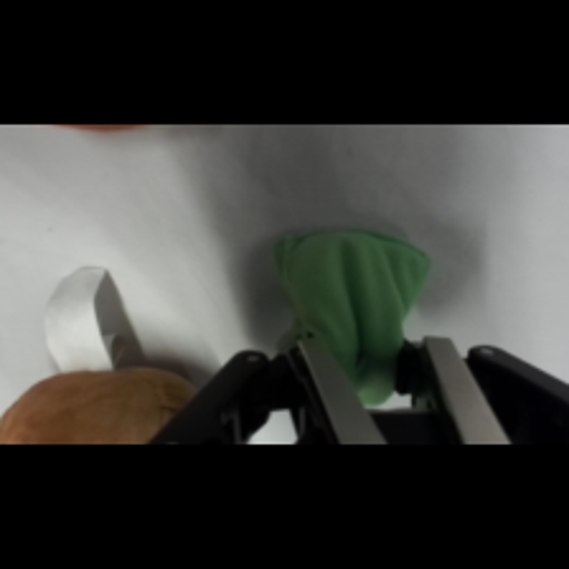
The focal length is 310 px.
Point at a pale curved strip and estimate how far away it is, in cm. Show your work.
Location: (85, 318)
Opposite edges: (66, 277), (102, 369)
Size in pixels = sqrt((102 - 66)^2 + (369 - 277)^2) = 99 px
Real size: about 4.9 cm
Distance = focal length * real size / size in pixels = 310 * 4.9 / 99 = 15.3 cm
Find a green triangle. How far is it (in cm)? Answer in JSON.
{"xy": [356, 306], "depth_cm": 12.8}
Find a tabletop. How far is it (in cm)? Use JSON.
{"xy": [191, 204], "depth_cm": 14.6}
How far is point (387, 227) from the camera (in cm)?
15.0
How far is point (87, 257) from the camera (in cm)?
15.5
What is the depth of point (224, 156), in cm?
13.9
